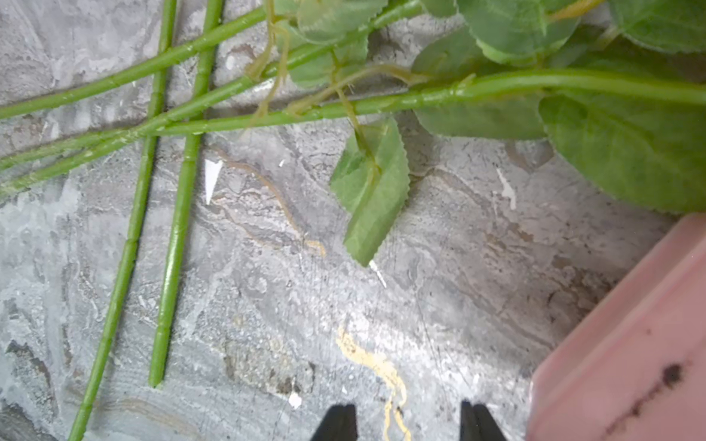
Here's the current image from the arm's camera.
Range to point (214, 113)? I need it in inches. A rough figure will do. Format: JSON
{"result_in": 7}
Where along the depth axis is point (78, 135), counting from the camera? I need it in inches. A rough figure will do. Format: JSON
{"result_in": 9}
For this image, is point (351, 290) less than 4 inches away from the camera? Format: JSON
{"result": false}
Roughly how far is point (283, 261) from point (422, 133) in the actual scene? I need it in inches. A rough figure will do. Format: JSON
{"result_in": 3}
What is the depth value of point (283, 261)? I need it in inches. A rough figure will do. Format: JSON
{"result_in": 7}
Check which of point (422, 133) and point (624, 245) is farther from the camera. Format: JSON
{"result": "point (422, 133)"}
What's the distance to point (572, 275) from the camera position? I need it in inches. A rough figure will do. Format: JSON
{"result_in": 5}
